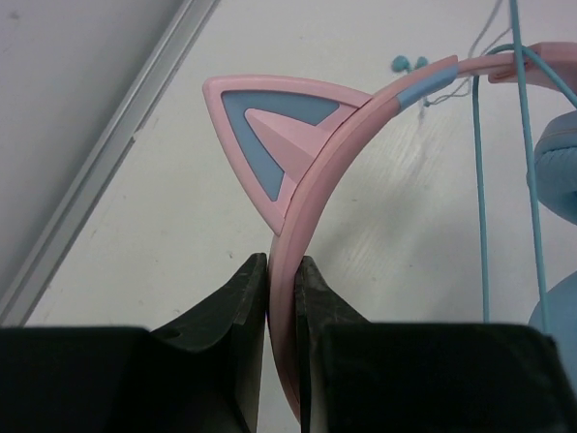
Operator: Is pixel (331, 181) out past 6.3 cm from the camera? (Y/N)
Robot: Y
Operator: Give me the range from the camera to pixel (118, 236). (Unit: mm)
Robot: Roughly 456 mm.
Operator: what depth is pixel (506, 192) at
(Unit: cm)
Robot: The camera is 39.8 cm from pixel (506, 192).
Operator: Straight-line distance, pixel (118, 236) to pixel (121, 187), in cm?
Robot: Looks like 6.1 cm.
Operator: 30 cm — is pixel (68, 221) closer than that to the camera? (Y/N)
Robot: N
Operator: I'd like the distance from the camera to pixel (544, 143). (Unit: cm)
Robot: Roughly 15.1 cm.
